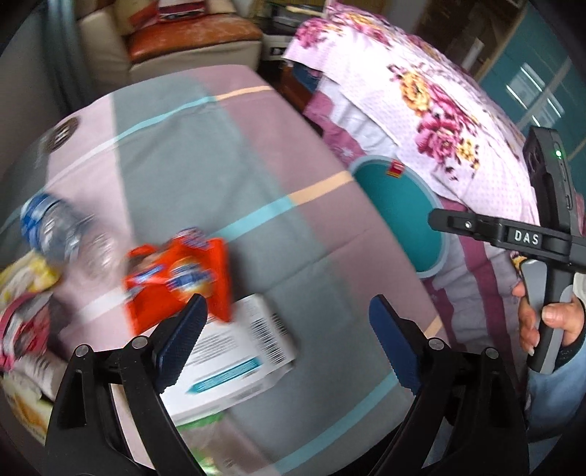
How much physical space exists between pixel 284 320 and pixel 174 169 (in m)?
0.19

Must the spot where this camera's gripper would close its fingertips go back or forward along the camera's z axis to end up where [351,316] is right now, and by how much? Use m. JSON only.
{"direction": "forward", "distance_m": 0.061}

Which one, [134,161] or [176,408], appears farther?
[134,161]

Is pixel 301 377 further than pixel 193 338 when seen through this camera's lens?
Yes

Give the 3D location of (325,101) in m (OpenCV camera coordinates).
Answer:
(0.121, -0.433, 0.614)

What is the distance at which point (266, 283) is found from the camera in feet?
0.62

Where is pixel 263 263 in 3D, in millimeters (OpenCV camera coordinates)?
(-21, 22, 194)

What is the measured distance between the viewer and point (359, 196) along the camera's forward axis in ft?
0.82

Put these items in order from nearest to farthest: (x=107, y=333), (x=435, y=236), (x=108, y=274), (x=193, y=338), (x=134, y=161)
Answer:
(x=193, y=338), (x=107, y=333), (x=108, y=274), (x=134, y=161), (x=435, y=236)

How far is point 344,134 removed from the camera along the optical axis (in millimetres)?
606

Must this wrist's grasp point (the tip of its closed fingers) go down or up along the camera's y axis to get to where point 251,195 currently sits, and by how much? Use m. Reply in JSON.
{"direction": "up", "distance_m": 0.078}

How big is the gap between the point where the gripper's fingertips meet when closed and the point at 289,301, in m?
0.06

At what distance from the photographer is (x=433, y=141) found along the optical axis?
1.234 ft

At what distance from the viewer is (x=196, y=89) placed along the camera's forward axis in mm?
277

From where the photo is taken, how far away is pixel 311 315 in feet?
0.61

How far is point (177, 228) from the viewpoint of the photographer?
0.19 metres

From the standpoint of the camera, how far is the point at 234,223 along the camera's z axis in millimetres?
204

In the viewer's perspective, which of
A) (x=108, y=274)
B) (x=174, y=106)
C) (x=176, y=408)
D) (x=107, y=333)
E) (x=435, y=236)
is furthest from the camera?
(x=435, y=236)

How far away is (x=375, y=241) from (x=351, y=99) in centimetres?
45.9

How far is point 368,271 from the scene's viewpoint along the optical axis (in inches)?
8.40

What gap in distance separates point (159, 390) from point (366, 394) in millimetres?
185

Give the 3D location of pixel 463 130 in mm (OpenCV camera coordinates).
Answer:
(373, -227, 325)

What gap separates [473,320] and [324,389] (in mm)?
512

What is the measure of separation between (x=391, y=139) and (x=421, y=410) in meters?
0.57

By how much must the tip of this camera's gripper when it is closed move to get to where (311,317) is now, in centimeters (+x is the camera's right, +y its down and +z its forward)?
(2.1, 3.3, 5.4)

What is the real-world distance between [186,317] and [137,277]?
6.9cm

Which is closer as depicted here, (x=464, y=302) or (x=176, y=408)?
(x=176, y=408)
